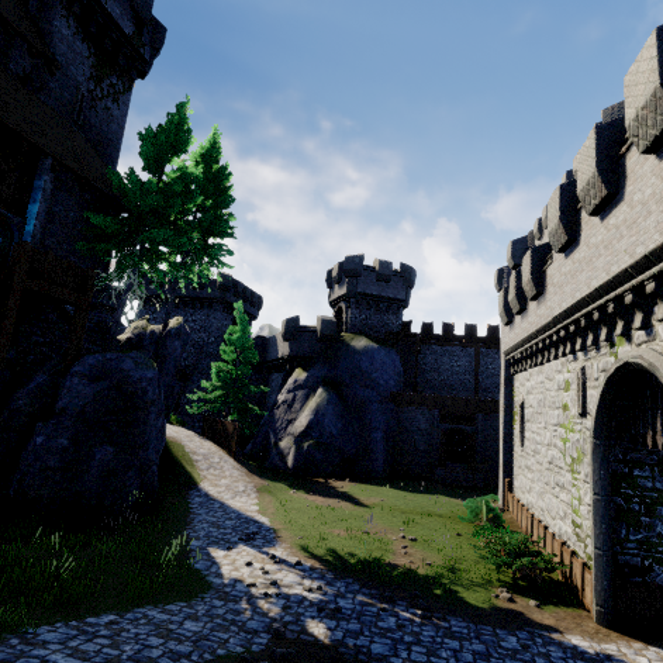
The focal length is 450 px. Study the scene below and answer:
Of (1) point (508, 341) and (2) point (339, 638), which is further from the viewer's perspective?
(1) point (508, 341)

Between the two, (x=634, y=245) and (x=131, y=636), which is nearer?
(x=131, y=636)

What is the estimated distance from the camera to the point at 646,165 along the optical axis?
893 centimetres

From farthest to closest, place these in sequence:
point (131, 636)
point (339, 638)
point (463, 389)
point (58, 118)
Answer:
1. point (463, 389)
2. point (58, 118)
3. point (339, 638)
4. point (131, 636)

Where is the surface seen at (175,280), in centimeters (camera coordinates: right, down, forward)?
(-870, -288, 2551)

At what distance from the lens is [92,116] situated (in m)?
25.2

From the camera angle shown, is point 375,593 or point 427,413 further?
point 427,413

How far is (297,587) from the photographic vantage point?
12.6m

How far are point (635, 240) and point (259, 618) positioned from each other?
39.1 ft

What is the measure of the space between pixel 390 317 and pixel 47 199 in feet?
90.2

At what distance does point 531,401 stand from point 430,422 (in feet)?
43.3

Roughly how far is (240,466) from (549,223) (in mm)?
21187

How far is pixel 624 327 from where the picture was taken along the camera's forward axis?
10653 millimetres

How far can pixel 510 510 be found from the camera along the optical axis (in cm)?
2323

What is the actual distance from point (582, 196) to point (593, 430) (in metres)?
6.32

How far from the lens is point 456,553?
16.5 m

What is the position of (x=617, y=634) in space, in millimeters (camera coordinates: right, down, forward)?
(7031, 7410, 11141)

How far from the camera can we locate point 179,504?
2054 cm

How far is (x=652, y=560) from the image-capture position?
11.6 metres

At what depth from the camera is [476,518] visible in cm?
2069

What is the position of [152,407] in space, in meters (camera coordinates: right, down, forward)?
(-7.19, 3.03, 18.71)

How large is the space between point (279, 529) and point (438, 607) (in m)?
7.57

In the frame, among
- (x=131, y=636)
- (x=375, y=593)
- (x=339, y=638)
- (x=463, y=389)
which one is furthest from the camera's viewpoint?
(x=463, y=389)
